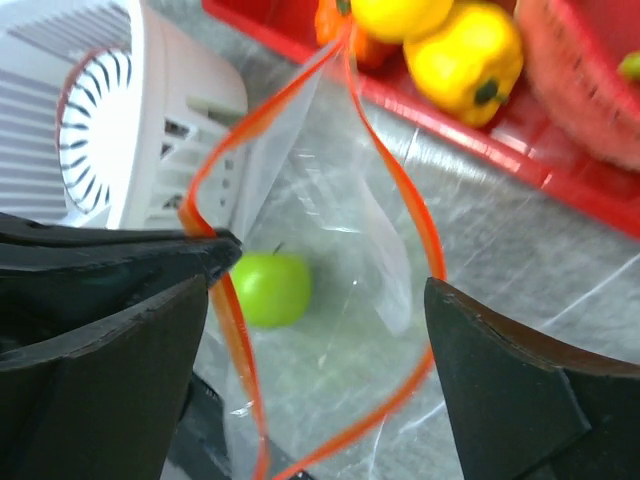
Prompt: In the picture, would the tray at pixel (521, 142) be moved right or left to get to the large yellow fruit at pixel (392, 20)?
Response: left

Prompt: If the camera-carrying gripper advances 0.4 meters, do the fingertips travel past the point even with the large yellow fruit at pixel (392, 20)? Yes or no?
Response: yes

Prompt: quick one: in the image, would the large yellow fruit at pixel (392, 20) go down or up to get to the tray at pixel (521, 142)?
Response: down

